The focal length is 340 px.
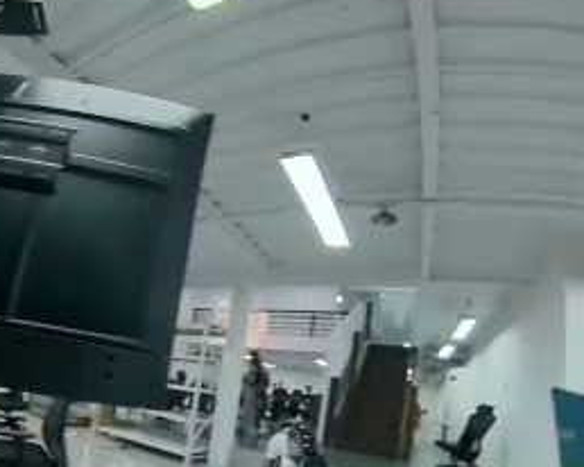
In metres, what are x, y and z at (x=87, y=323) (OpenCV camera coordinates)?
(-0.345, 0.133, 0.501)

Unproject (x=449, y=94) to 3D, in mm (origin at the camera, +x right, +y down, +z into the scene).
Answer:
(912, -848, 2062)

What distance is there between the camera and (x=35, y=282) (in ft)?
1.611

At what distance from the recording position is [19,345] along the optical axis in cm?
41.8

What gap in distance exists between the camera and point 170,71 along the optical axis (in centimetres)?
214.1

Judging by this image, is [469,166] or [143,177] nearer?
[143,177]

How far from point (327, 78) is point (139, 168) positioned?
174.3 cm

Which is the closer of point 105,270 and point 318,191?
point 105,270

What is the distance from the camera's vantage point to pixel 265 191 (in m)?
3.237

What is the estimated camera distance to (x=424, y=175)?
2.589m

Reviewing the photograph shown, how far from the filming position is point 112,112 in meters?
0.721

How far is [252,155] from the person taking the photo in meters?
2.823

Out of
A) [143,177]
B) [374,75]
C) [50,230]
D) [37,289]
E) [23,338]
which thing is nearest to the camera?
[23,338]

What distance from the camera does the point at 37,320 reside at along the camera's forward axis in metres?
0.464

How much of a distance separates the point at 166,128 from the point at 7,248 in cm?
41.8

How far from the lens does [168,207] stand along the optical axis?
66.9cm

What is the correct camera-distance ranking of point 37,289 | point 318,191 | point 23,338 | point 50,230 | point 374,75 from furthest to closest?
point 318,191
point 374,75
point 50,230
point 37,289
point 23,338

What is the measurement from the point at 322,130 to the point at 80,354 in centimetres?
232.4

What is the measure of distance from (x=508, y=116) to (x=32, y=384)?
2.613 meters

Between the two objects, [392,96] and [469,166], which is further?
[469,166]

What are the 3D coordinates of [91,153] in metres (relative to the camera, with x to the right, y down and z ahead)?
(-0.387, -0.184, 0.645)

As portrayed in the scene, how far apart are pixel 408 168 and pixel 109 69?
2.178m

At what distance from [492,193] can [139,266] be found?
113.11 inches
